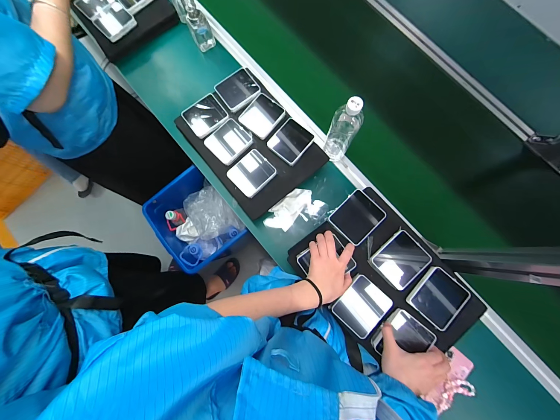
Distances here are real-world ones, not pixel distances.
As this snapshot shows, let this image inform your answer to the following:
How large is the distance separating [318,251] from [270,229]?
0.206m

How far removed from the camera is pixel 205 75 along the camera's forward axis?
781 mm

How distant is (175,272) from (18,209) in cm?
128.0

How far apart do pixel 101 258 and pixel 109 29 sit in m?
0.682

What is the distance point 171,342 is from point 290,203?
47.9cm

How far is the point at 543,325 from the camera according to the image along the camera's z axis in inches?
27.27

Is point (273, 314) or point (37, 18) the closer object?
point (273, 314)

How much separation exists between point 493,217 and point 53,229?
252.2 cm

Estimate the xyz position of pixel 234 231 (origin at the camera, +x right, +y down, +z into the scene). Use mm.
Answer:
(-162, 76, 839)

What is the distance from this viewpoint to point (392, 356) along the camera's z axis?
430 mm

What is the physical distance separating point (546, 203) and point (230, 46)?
1.131 m

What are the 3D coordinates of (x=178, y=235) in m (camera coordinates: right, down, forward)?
(-0.390, 0.098, 0.914)

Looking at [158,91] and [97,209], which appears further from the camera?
[97,209]

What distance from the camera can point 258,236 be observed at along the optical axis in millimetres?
649

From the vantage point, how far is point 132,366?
0.606 ft

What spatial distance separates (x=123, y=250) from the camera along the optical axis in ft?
5.918

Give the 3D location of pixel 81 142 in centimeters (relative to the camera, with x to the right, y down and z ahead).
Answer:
(-54.7, -18.7, 65.6)

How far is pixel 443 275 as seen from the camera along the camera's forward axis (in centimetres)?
48.2

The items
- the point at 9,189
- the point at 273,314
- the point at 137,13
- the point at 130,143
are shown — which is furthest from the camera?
the point at 9,189

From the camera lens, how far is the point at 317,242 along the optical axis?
0.488 m

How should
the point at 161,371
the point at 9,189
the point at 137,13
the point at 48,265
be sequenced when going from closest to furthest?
the point at 161,371 → the point at 48,265 → the point at 137,13 → the point at 9,189

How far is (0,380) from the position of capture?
0.291 metres
